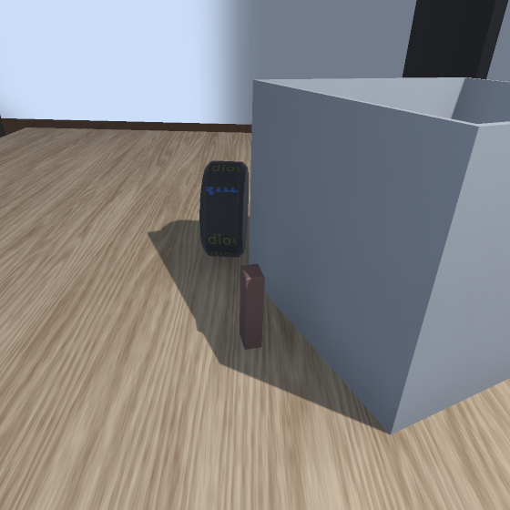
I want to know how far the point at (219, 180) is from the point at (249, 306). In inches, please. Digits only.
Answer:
4.8
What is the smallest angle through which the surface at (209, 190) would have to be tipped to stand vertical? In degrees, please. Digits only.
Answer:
42
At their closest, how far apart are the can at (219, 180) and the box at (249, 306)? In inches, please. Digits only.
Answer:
3.0
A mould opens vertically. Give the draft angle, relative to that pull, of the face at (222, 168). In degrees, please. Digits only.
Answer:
75
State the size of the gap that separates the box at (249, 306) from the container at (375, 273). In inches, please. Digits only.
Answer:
1.1
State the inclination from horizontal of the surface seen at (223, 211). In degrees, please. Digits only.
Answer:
70
